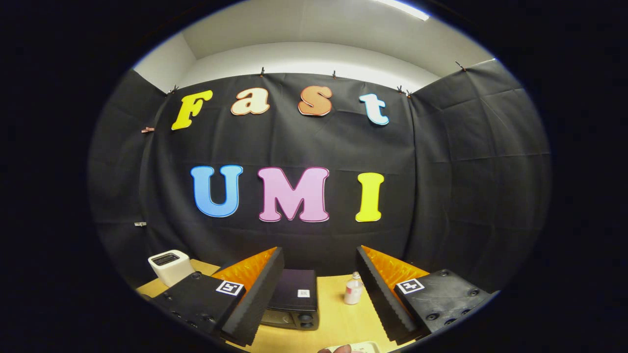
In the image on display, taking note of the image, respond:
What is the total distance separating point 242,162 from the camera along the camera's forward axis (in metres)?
0.761

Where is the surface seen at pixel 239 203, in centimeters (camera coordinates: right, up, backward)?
(-40.2, -11.9, -74.6)

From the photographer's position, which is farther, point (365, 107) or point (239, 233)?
point (365, 107)

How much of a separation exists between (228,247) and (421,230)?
3.745 ft

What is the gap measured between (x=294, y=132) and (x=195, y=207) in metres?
0.736

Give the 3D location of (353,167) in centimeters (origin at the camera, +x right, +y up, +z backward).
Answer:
(18.9, 9.2, -84.1)

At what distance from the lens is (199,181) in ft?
2.334

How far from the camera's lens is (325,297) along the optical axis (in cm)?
48.6

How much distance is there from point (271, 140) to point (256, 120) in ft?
0.558

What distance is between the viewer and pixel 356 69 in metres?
0.924

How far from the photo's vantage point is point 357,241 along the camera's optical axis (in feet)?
2.689

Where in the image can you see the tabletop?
(338,321)

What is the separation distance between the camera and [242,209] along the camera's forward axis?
74.6 centimetres

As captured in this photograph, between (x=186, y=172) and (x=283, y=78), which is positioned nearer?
(x=186, y=172)

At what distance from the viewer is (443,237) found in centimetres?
64.6

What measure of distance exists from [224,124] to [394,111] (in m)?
1.089

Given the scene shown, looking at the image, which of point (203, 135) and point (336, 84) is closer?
point (203, 135)

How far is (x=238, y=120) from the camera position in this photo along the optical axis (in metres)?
0.764
